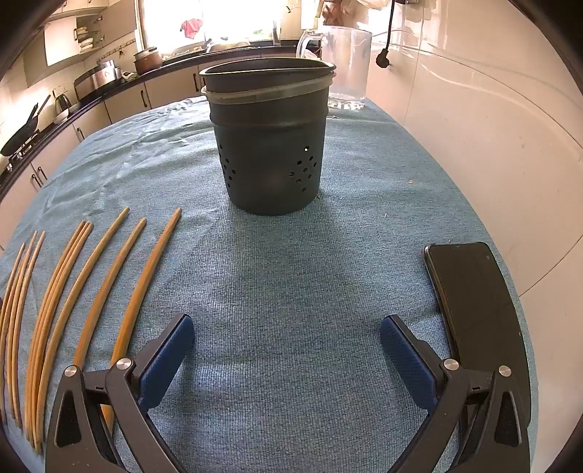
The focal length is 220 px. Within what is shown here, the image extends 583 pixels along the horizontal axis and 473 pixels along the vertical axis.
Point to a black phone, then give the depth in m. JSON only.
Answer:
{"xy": [474, 309], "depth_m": 0.091}

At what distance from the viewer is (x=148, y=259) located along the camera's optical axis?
12.1 cm

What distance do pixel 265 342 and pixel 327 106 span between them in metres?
0.130

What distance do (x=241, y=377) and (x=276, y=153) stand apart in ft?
0.372

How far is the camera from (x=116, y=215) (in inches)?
5.91

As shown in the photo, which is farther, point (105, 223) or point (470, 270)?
point (105, 223)

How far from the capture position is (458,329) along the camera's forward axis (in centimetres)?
8.7

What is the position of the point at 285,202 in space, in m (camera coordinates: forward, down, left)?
(0.142, -0.032, 0.001)

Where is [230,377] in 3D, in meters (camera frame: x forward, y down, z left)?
(0.086, 0.056, 0.025)

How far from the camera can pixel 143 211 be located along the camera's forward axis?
151mm

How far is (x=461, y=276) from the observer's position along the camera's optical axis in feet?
0.343

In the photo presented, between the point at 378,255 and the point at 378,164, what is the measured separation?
0.109 m

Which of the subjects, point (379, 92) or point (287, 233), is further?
point (379, 92)

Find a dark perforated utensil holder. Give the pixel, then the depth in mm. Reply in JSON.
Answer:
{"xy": [270, 146], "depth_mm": 109}

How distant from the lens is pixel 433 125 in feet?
1.048

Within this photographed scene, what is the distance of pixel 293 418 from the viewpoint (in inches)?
2.97

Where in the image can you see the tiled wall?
[474,127]

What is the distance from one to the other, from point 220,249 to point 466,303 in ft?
0.489

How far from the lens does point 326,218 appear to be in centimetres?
14.3

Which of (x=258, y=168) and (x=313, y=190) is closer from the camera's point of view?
(x=258, y=168)

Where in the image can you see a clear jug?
(346, 62)
